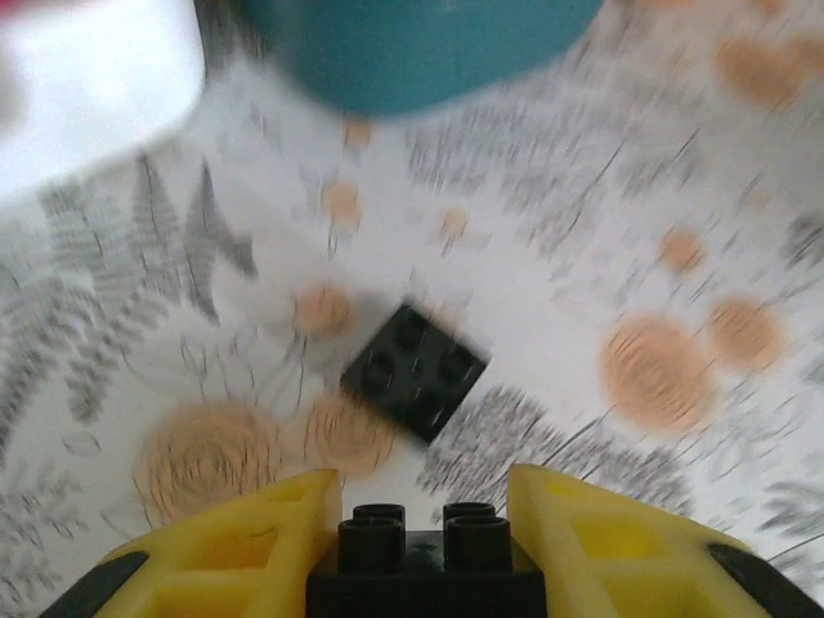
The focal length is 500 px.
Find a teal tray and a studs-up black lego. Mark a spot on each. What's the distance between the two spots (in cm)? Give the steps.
Teal tray: at (370, 57), depth ~ 15.6 cm
Studs-up black lego: at (413, 372), depth ~ 14.1 cm
Difference across the image ~ 9.7 cm
Depth difference = 15.6 - 14.1 = 1.5 cm
Total distance = sqrt(difference across the image**2 + depth difference**2) = sqrt(9.7**2 + 1.5**2) = 9.8 cm
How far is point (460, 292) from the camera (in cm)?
17.5
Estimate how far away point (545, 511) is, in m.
0.072
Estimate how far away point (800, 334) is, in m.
0.187
